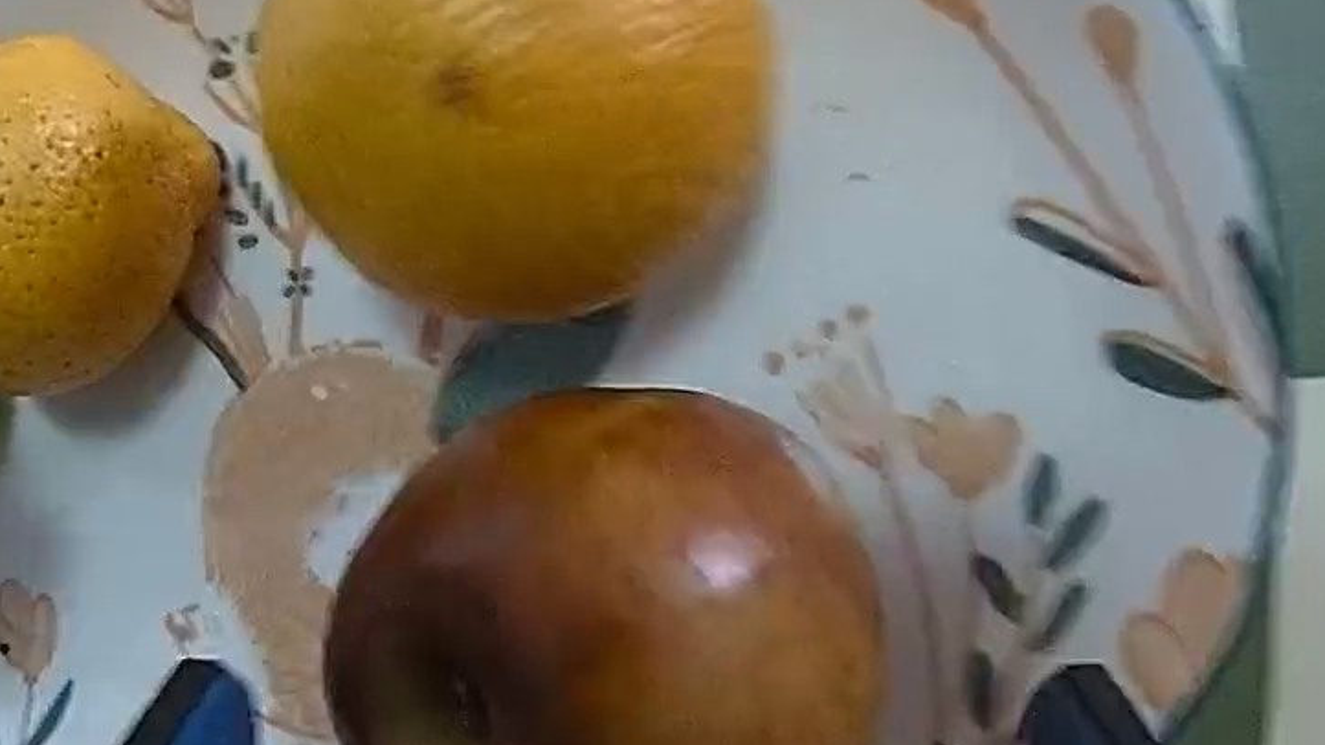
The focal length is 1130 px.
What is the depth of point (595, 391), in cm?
13.7
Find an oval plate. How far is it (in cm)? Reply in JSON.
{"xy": [995, 279], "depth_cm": 16.2}
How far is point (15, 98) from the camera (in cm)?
15.9
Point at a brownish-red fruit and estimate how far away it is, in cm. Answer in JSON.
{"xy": [608, 628], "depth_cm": 11.9}
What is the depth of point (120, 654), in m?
0.21
